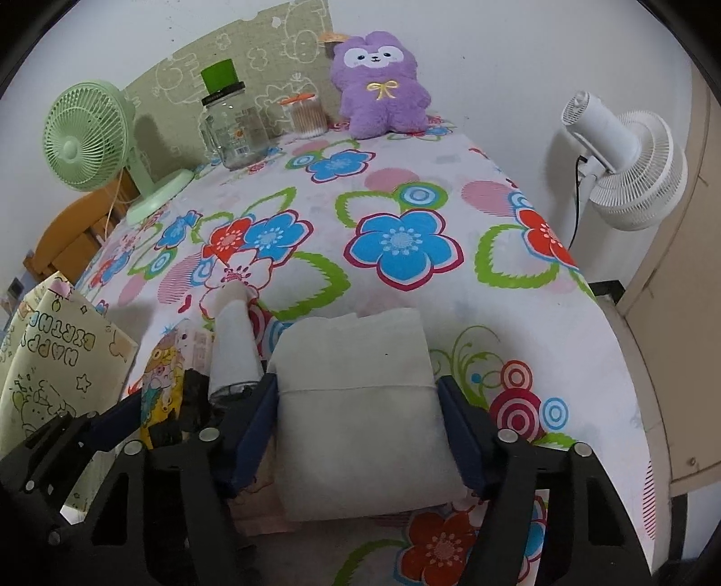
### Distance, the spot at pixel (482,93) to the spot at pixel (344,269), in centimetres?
Around 51.2 cm.

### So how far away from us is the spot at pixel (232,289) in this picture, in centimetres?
Around 16.7 cm.

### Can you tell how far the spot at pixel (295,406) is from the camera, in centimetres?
Around 10.2 cm.

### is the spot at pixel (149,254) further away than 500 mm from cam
Nope.

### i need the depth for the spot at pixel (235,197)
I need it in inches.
Around 11.9 in.

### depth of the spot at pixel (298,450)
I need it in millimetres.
Around 93 mm.

